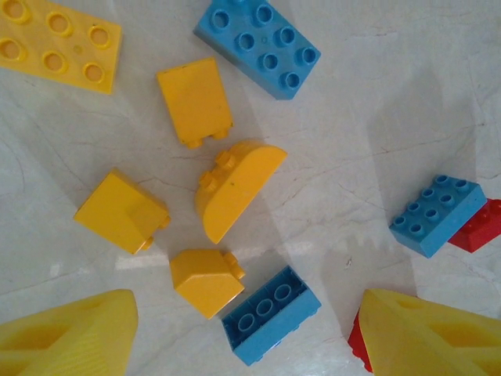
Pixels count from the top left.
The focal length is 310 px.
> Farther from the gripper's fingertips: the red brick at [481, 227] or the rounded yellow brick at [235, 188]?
the red brick
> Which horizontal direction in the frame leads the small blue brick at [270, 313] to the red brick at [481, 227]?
right
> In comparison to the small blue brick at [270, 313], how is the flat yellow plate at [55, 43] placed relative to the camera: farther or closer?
closer
